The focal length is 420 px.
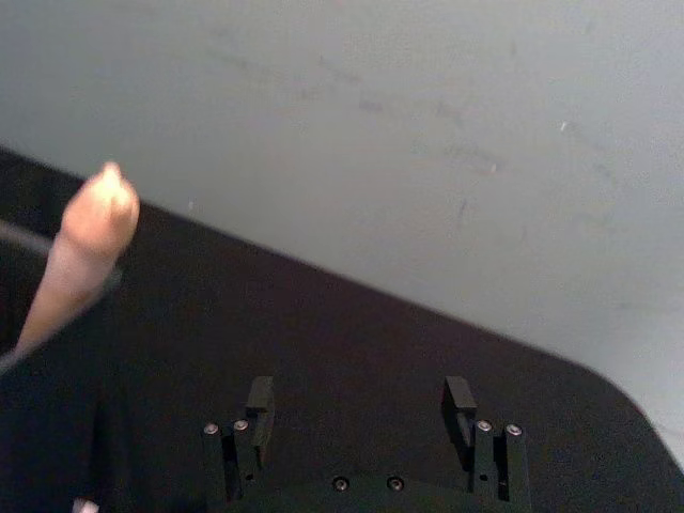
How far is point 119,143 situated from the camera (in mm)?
408

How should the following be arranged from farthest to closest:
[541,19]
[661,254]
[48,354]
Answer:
[661,254], [541,19], [48,354]

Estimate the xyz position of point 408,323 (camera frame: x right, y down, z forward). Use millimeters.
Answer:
(64, 62, 391)

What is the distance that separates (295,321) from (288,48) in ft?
0.743

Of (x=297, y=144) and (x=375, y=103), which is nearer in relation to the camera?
(x=375, y=103)

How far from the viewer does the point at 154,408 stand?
23.3 cm

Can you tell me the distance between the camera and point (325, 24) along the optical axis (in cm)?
33.8

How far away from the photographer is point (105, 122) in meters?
0.401

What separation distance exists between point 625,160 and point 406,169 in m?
0.182

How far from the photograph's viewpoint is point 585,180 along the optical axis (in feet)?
1.182

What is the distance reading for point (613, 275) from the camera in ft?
1.291

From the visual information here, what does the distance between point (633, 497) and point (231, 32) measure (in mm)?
476

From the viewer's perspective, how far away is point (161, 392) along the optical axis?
0.797ft

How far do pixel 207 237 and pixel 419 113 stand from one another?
224 millimetres

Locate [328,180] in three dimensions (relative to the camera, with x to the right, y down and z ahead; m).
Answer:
(-0.010, -0.072, 0.394)

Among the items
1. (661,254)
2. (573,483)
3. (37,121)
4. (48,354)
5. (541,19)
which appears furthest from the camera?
(37,121)

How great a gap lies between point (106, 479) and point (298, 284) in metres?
0.218

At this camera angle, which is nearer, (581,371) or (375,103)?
(375,103)

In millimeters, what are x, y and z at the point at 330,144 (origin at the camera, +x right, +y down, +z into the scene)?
(-8, -101, 379)

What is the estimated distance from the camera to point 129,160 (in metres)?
0.414

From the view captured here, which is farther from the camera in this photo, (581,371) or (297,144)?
(581,371)

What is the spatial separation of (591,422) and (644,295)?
13.6 centimetres

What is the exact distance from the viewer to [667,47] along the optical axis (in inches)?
12.25
